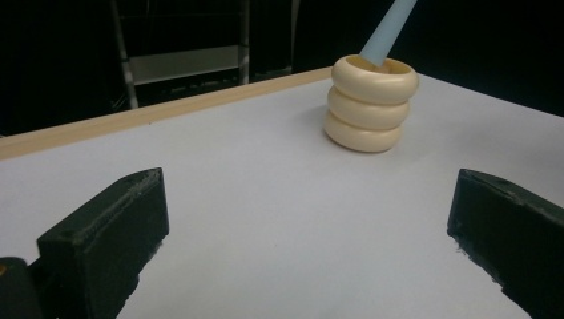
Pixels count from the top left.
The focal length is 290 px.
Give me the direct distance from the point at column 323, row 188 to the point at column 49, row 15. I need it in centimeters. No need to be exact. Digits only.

137

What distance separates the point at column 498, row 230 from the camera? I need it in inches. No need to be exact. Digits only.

3

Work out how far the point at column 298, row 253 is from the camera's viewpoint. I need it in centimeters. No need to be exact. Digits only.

23

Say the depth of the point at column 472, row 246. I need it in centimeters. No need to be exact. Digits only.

8

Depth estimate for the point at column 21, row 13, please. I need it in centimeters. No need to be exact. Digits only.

108

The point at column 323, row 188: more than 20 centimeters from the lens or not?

Yes

